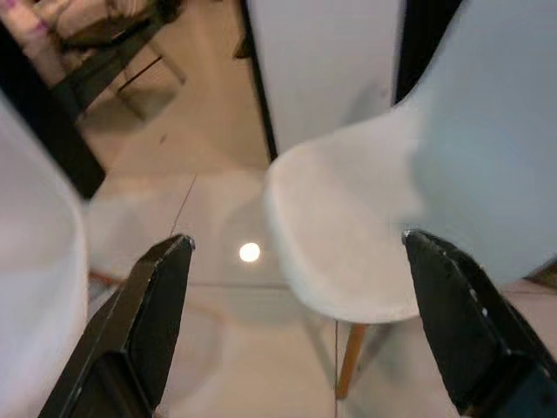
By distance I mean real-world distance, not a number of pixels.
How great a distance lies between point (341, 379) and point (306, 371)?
123mm

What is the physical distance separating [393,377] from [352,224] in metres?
0.414

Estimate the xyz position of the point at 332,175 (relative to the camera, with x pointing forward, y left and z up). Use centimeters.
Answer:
(81.7, -11.7, 7.3)

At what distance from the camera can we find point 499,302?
74mm

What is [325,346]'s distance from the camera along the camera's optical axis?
90.7cm

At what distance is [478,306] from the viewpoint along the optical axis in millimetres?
74

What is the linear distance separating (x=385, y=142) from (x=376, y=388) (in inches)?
23.18

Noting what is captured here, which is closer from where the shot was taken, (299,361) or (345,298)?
(345,298)

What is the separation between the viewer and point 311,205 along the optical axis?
2.496 feet

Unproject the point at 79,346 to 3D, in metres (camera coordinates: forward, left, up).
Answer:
(0.069, 0.040, -0.027)

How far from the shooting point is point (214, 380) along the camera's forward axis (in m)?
0.876

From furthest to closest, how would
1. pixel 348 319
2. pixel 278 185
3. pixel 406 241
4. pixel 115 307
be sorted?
pixel 278 185 > pixel 348 319 > pixel 406 241 > pixel 115 307

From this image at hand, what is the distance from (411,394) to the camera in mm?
818

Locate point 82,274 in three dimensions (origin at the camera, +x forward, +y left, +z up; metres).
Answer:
(0.645, 0.363, -0.123)

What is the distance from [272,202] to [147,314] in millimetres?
690

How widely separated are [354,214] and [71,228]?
56.9 centimetres

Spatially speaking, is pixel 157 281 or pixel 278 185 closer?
pixel 157 281

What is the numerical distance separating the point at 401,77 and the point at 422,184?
320 mm

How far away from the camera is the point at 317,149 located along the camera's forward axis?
84.6cm

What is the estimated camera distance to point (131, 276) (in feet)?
0.271

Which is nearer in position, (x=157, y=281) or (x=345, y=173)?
(x=157, y=281)

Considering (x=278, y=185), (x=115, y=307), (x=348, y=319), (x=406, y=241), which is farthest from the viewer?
(x=278, y=185)

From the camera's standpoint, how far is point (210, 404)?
2.748 feet
